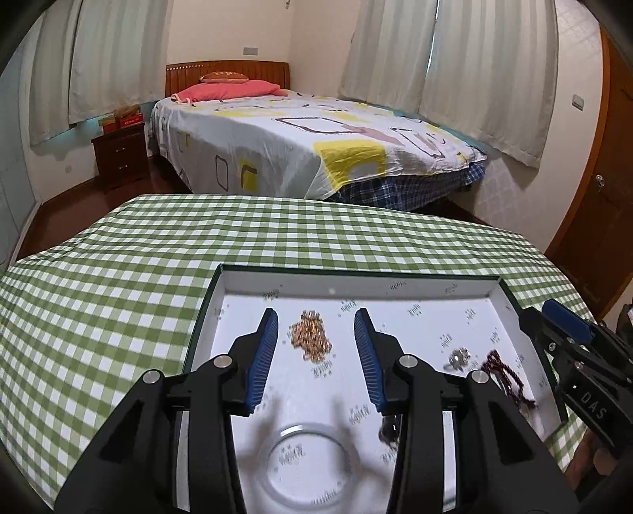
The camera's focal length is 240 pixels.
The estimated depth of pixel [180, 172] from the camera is 114.0 cm.
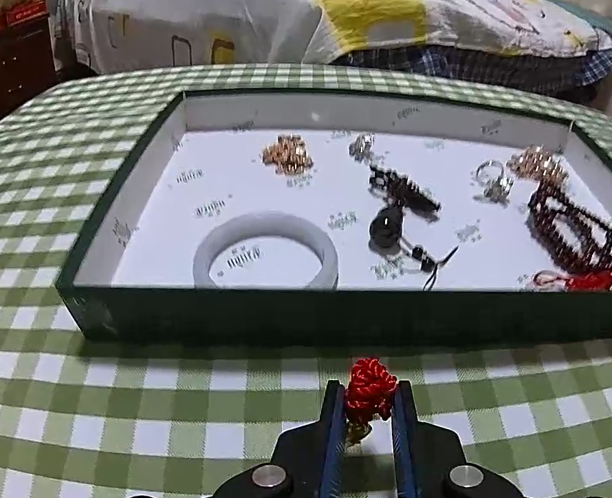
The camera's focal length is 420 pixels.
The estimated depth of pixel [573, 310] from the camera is 15.6 cm.
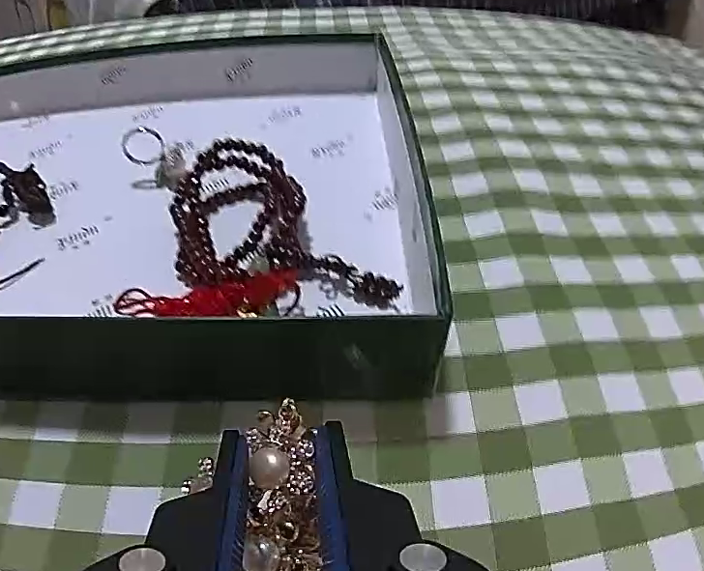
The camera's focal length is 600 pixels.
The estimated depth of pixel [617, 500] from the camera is 14.5 cm.
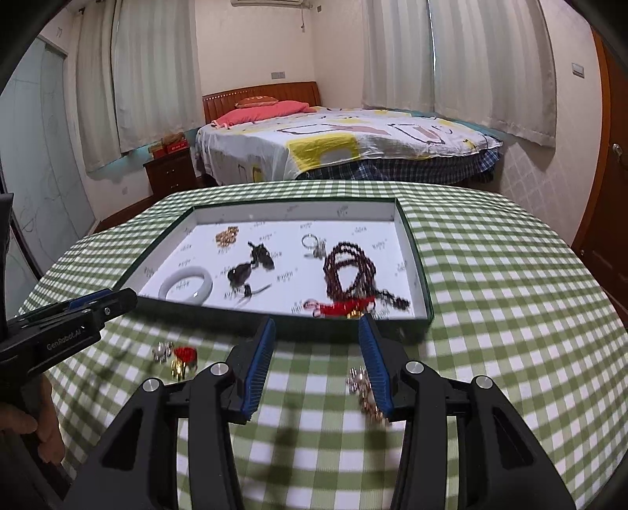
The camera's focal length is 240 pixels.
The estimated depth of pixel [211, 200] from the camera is 51.7 cm.
